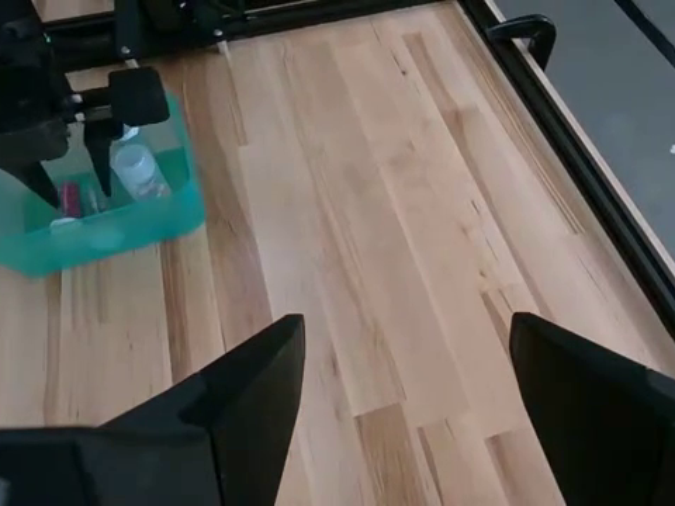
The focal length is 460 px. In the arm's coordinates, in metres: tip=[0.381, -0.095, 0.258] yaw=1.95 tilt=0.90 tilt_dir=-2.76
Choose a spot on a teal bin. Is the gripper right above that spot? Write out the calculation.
Teal bin: pixel (6, 234)
Going straight down, the gripper lands at: (387, 462)
Error right in the picture ≈ -0.326 m
Error up in the picture ≈ 0.174 m
Picture right, in the arm's axes = (cos(yaw), sin(yaw)) = (cos(1.95), sin(1.95)) = (-0.370, 0.929)
Picture up, in the arm's axes = (-sin(yaw), cos(yaw)) = (-0.929, -0.370)
Move = error right × picture right + error up × picture up = -0.326 × (-0.370, 0.929) + 0.174 × (-0.929, -0.370) = (-0.041, -0.367) m
Target = tip + move = (0.381, -0.095) + (-0.041, -0.367) = (0.340, -0.462) m
Distance to move = √((-0.041)² + (-0.367)²) = 0.369 m
Lined up (within 0.02 m)? 0.369 ≥ 0.02, so no
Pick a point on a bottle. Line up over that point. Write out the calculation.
Bottle: pixel (134, 166)
Going straight down, the gripper lands at: (387, 462)
Error right in the picture ≈ -0.213 m
Error up in the picture ≈ 0.223 m
Picture right, in the arm's axes = (cos(yaw), sin(yaw)) = (cos(1.95), sin(1.95)) = (-0.370, 0.929)
Picture up, in the arm's axes = (-sin(yaw), cos(yaw)) = (-0.929, -0.370)
Move = error right × picture right + error up × picture up = -0.213 × (-0.370, 0.929) + 0.223 × (-0.929, -0.370) = (-0.128, -0.280) m
Target = tip + move = (0.381, -0.095) + (-0.128, -0.280) = (0.253, -0.375) m
Distance to move = √((-0.128)² + (-0.280)²) = 0.308 m
Lined up before moving (within 0.02 m)? 0.308 ≥ 0.02, so no
